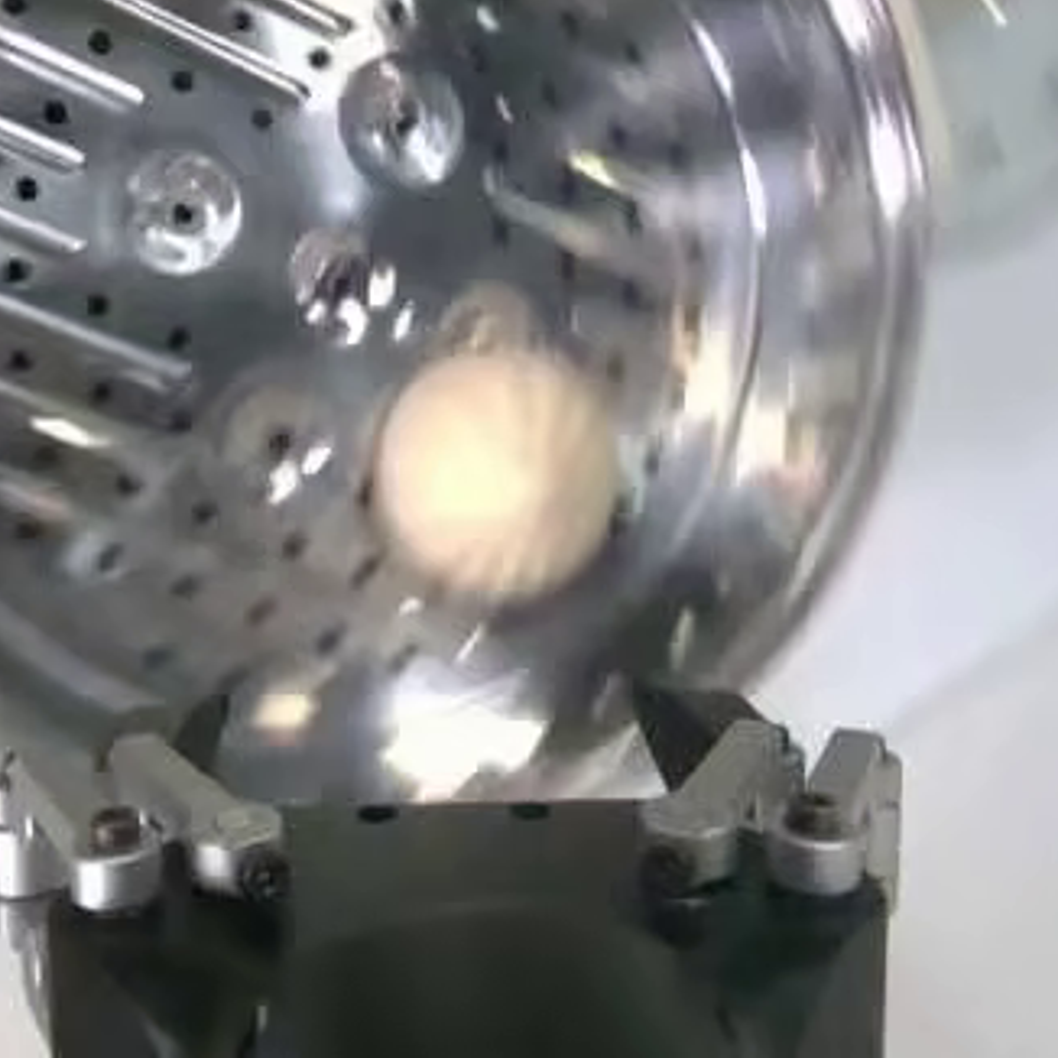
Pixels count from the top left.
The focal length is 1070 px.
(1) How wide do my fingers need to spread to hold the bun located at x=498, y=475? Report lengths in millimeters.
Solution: 72 millimeters
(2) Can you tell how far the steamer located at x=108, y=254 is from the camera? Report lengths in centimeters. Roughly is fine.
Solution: 31 centimeters
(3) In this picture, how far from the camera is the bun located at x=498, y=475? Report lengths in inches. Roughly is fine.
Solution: 11 inches
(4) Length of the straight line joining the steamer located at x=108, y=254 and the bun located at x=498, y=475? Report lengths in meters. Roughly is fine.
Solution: 0.13 meters
